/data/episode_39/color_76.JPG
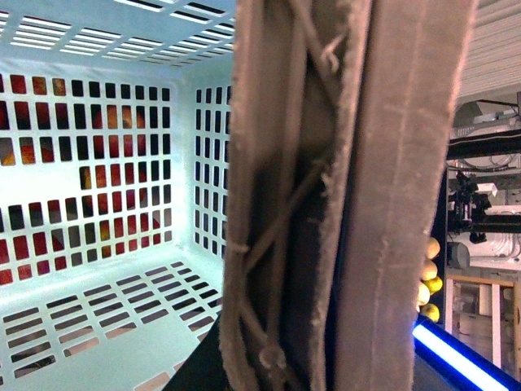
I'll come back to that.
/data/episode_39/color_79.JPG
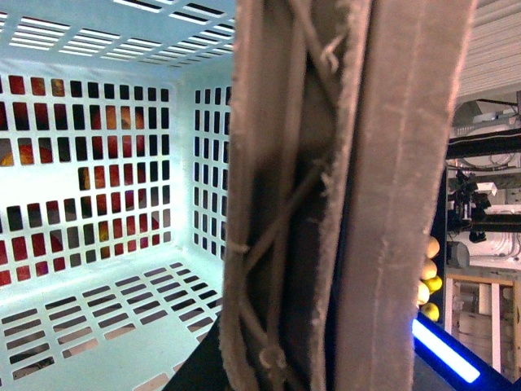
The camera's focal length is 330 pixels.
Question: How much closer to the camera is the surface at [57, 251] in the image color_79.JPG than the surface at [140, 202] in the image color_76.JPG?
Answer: 4.7 cm.

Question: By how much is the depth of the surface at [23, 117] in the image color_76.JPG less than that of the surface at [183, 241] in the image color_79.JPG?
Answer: 11.4 cm.

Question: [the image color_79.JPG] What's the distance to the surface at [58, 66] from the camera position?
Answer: 25.6 cm.

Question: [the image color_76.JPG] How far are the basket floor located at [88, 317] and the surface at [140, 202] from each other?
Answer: 12.0 cm.

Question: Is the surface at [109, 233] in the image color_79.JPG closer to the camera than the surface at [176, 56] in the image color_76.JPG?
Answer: No.

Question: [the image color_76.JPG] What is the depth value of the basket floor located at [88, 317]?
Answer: 27.4 cm.

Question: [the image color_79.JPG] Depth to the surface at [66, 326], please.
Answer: 26.2 cm.

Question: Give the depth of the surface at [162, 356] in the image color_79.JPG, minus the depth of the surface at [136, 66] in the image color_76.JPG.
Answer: -4.1 cm.

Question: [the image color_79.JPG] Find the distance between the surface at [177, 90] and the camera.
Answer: 31.9 cm.

